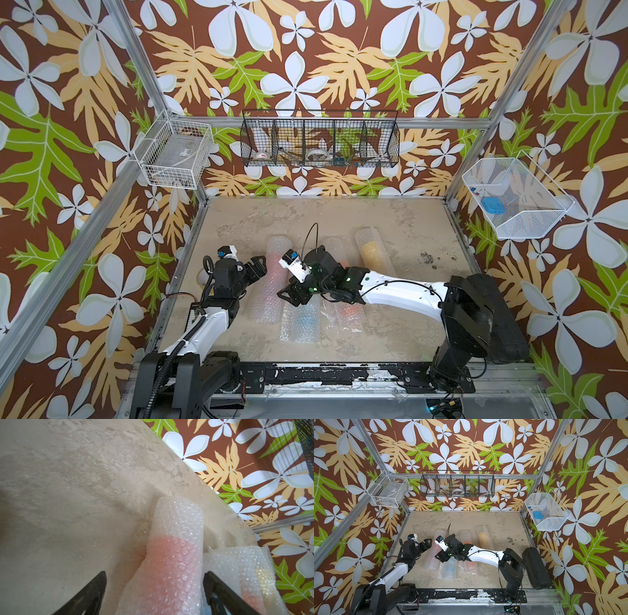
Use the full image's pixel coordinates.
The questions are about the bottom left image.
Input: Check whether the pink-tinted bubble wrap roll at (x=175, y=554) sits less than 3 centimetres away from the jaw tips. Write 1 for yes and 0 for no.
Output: 0
